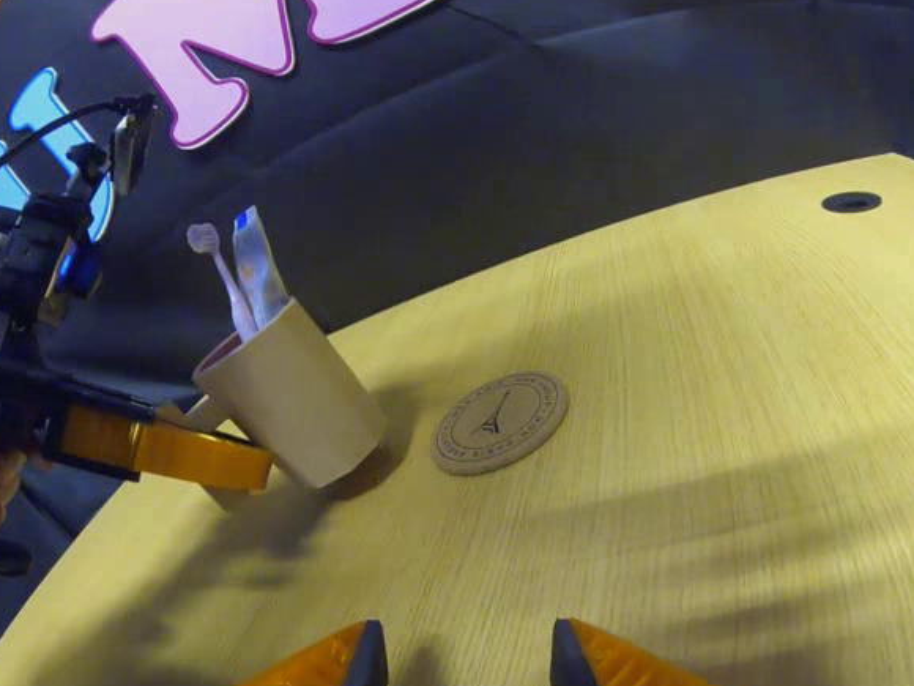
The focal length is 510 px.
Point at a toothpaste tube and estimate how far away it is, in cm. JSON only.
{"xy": [262, 286], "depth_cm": 26.1}
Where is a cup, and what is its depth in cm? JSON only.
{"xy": [276, 380], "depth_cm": 26.3}
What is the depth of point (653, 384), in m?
0.262
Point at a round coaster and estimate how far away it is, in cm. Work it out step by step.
Position in the image: (500, 423)
Opposite edges: (433, 455), (565, 390)
Apparent size = √((565 - 433)² + (455 - 390)²) = 147 px
Actual size ≈ 9.3 cm
Distance from the camera = focal length × actual size / apparent size = 510 × 9.3 / 147 = 32.3 cm
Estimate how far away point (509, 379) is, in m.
0.345
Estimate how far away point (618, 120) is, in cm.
40.3
